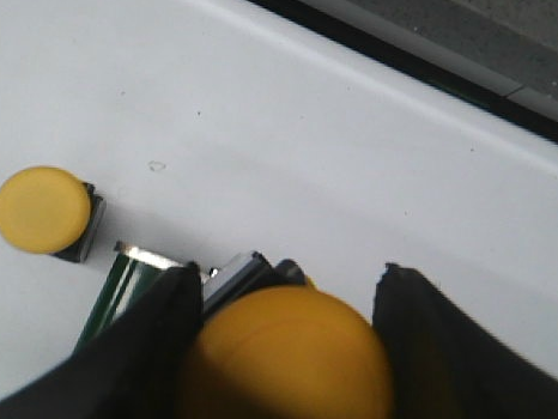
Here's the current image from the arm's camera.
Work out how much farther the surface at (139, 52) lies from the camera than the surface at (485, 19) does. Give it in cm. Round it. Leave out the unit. 6
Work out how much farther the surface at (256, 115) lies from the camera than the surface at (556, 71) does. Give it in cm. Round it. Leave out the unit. 5
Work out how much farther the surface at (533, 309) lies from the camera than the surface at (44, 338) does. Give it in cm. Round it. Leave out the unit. 5
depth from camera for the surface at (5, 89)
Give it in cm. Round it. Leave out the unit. 33
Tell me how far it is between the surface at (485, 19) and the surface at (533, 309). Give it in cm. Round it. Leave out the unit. 19
